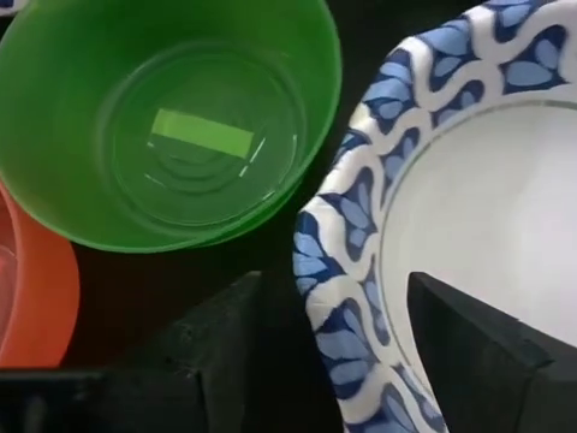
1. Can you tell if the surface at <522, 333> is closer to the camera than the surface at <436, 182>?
Yes
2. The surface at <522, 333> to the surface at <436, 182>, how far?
About 0.092 m
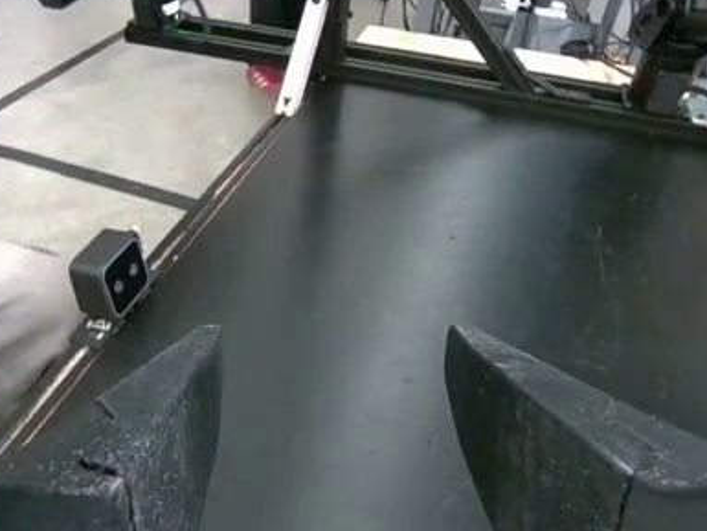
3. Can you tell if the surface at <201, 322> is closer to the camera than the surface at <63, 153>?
Yes
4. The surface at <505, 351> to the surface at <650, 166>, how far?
About 0.575 m
